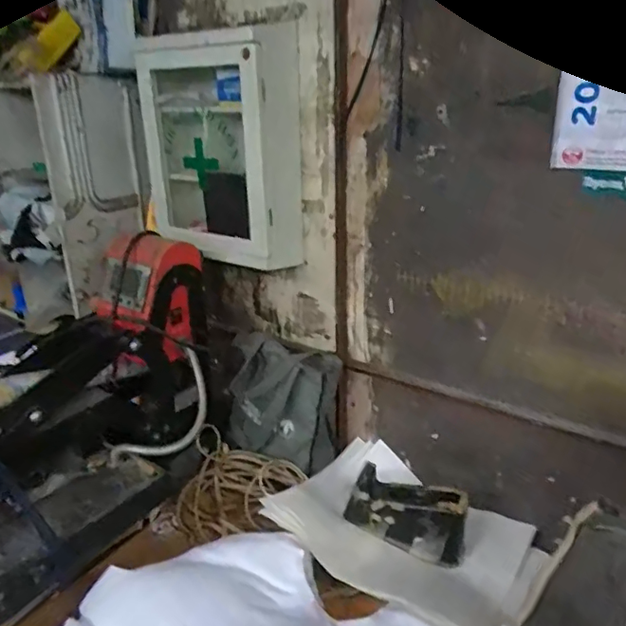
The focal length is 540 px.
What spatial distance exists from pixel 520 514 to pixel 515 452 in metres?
0.133

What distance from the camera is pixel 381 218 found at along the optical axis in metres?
0.940

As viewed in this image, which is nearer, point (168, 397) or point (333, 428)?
point (168, 397)

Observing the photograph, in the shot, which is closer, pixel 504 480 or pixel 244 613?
pixel 244 613

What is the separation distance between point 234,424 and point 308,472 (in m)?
0.206

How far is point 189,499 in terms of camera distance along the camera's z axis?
102.0 cm

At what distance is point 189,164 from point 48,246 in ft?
1.013

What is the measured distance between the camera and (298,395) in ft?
3.294

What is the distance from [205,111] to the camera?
947 mm

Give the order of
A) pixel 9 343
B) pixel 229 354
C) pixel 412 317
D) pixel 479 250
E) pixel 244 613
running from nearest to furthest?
pixel 244 613, pixel 479 250, pixel 412 317, pixel 229 354, pixel 9 343

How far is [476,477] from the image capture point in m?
1.034

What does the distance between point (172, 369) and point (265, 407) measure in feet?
0.627

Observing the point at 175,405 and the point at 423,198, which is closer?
the point at 423,198

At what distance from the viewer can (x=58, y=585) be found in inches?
29.29

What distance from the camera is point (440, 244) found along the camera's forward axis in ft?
2.923

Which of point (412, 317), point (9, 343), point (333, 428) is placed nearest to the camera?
point (412, 317)

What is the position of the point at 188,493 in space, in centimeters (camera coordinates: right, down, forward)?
(-23.7, 34.4, 102.5)

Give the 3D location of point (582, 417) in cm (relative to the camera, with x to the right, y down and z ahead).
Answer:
(42.5, 16.5, 84.9)

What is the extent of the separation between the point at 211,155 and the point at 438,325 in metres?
0.504

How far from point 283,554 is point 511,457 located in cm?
45.1

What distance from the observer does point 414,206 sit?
2.929 ft

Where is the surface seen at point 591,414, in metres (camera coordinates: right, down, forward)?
(0.433, 0.159, 0.839)

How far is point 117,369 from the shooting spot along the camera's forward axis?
0.952 m
